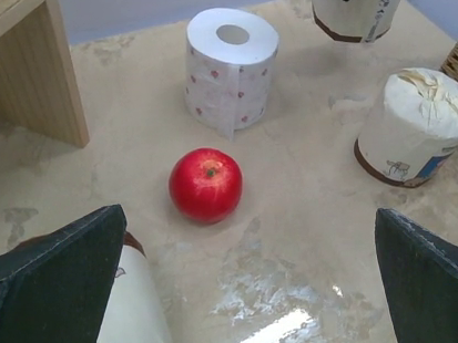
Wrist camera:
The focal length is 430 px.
Turned a quarter turn clockwise, would the cream-wrapped paper towel roll at (424, 113) sit above the bare white roll at (232, 43) in the picture? -> No
To tow the cream-wrapped paper towel roll at (424, 113) closer to the centre of the photo, which side of it should the rope be tied to, left or right? -> Left
Taking image rows numbered from the top, is the row of the cream-wrapped paper towel roll at (424, 113) minus the row of the red apple at (206, 177) positive or negative? -> Negative
Rotating the picture 90 degrees counterclockwise, which would sit farther right, the cream-wrapped paper towel roll at (424, 113) or the bare white roll at (232, 43)? -> The cream-wrapped paper towel roll
